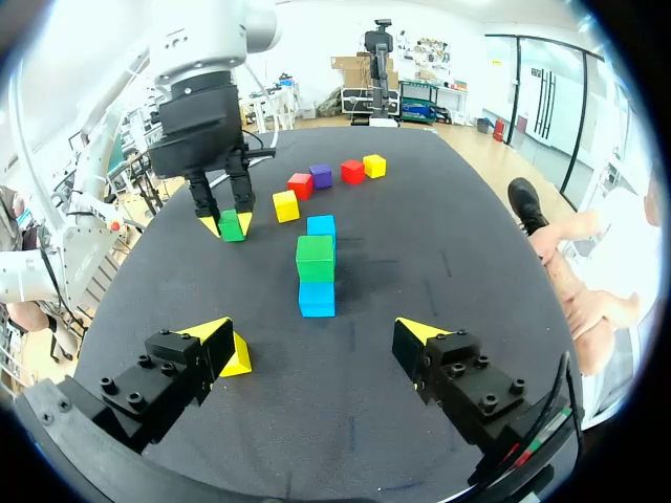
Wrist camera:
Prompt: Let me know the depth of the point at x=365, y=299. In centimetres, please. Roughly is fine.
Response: 21 centimetres

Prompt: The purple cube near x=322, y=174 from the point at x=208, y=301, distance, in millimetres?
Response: 248 millimetres

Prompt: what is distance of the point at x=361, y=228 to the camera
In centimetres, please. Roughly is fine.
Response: 28 centimetres

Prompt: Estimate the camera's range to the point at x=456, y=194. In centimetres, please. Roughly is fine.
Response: 33 centimetres

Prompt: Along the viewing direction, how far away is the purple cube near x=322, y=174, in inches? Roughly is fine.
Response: 13 inches

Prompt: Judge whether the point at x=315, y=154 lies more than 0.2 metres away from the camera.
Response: yes

